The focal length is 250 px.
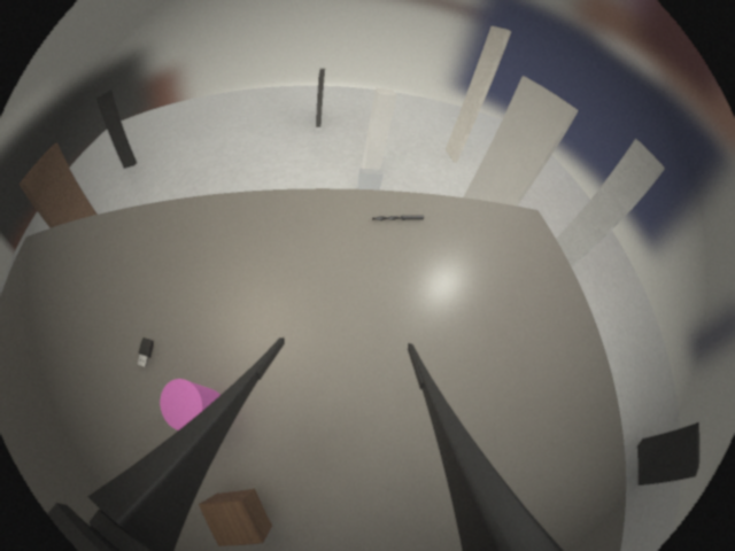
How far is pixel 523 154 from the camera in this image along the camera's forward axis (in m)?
1.170

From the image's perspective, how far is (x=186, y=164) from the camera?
5.762ft

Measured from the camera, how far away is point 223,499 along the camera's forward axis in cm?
11.6

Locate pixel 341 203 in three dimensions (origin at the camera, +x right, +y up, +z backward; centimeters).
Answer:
(-3.7, 10.4, -34.7)

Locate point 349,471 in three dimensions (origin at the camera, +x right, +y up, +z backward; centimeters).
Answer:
(-1.6, -17.6, -17.4)

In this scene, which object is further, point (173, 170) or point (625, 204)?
point (173, 170)

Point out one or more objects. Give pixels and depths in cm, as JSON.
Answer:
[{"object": "block", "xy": [239, 514], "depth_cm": 10.6}, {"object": "cylinder", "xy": [184, 401], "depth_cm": 13.8}, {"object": "plug", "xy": [145, 351], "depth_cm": 18.3}]

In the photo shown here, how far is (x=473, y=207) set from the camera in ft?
1.306

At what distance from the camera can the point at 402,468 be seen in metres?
0.180

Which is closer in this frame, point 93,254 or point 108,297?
point 108,297

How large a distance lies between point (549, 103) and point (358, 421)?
1609mm

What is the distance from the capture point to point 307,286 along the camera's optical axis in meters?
0.269

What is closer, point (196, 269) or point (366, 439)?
point (366, 439)

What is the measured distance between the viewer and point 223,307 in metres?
0.238

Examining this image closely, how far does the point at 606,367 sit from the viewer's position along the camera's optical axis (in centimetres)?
26.2

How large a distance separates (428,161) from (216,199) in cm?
230.6

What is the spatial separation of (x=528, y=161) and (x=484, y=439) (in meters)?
1.504

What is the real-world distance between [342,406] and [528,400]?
0.220 metres
